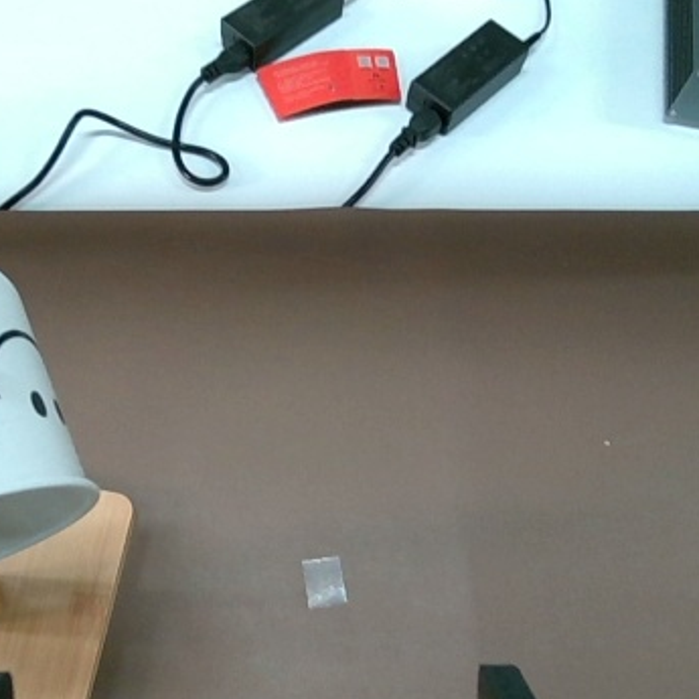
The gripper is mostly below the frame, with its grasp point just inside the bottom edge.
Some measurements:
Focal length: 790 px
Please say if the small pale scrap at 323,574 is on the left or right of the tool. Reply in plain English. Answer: To reach the small pale scrap at 323,574, the hand has to go right.
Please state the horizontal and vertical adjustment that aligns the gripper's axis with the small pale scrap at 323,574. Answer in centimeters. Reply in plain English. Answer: Aligning the claw with the small pale scrap at 323,574 in the gripper frame takes 2 centimeters right and 8 centimeters down.
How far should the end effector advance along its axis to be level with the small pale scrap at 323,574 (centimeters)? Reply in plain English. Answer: Only counting the approach direction, the small pale scrap at 323,574 is forward of the fingertip plane by 32 centimeters.
